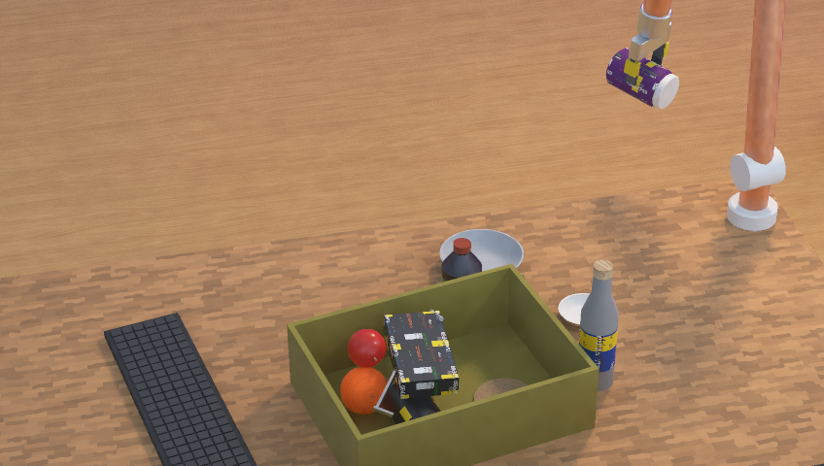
Prompt: How about the box seen at 420,354, does it exceed 0.6 feet across?
Response: no

Prompt: What is the distance between the camera and the box seen at 420,354?
Response: 8.8 feet

Prompt: Determine the distance from the box seen at 420,354 to the jar seen at 648,81.
Response: 3.2 feet

Prompt: How far does the camera sit from the jar?
Response: 11.1 feet

